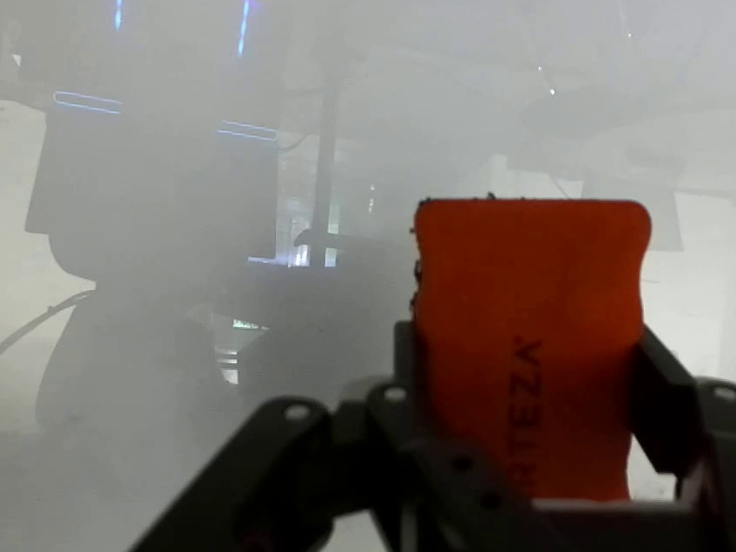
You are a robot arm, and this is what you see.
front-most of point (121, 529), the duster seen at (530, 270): duster seen at (530, 270)
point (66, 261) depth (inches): 9.3
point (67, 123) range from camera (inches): 9.6
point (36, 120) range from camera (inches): 9.5
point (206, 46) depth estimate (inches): 10.2
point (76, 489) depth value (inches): 9.1
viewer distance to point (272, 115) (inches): 10.4
